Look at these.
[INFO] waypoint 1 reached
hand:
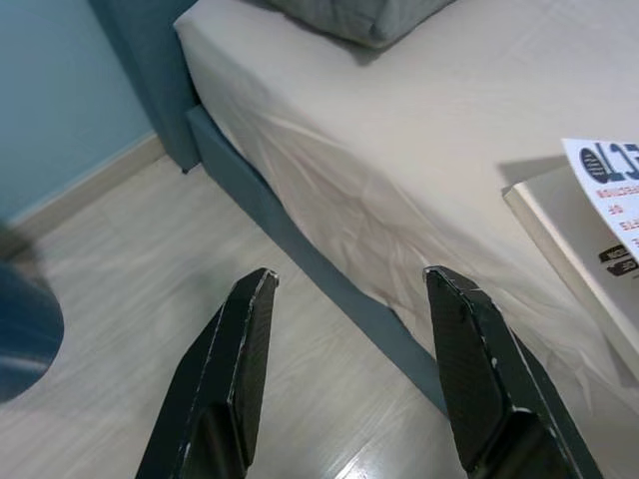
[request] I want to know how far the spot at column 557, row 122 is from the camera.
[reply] 450 mm
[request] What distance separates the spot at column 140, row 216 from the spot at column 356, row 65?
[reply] 589 mm
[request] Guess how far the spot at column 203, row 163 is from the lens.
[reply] 892 mm
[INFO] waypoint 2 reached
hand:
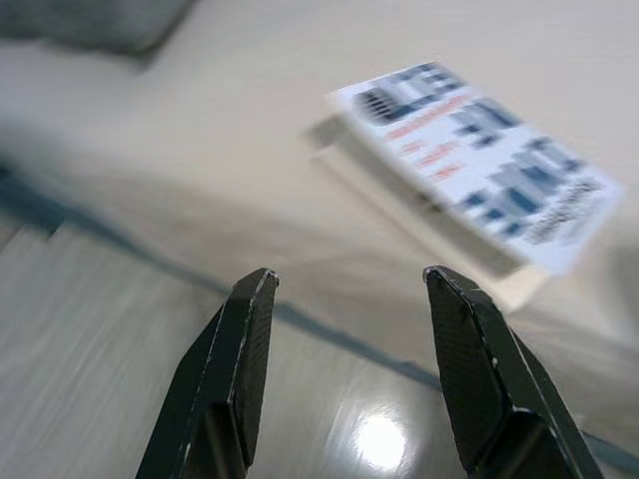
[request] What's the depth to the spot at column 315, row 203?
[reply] 355 mm
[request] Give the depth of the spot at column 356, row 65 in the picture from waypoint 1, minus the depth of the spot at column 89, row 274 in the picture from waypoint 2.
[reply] -306 mm
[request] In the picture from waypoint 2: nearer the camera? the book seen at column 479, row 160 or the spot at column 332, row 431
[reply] the book seen at column 479, row 160
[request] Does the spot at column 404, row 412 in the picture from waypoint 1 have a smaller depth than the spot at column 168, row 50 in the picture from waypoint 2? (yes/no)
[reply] no
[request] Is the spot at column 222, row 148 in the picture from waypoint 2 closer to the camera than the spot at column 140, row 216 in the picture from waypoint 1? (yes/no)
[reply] yes
